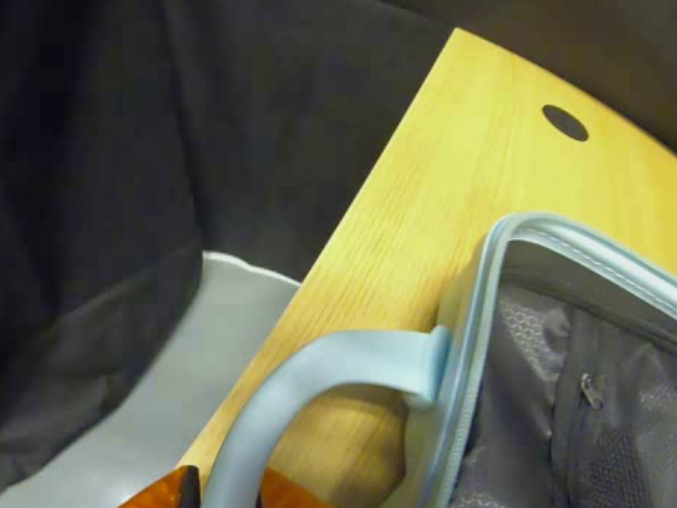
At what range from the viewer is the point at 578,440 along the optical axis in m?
0.191

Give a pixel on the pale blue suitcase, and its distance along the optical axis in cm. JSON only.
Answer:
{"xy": [583, 446], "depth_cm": 18.9}

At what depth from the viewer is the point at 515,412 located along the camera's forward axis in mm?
195

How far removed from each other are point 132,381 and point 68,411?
0.451 ft

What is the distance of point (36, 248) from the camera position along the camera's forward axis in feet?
1.673

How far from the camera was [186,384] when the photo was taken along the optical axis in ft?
2.707

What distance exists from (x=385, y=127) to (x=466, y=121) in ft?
0.905

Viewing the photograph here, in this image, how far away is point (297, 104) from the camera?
63.6 cm

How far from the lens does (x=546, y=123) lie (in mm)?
418

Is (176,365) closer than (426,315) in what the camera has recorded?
No

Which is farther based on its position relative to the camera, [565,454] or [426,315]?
[426,315]

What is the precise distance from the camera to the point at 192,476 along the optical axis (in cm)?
11.7

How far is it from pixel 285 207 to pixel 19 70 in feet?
1.732

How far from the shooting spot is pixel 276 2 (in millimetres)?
507

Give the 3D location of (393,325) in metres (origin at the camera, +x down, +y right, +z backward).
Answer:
(0.041, 0.029, -0.241)

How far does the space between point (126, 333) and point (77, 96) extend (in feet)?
1.563

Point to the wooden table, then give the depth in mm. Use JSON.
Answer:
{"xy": [465, 151], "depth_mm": 347}

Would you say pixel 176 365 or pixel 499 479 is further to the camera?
pixel 176 365

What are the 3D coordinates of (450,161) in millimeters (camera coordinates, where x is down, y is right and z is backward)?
(-76, 84, -335)
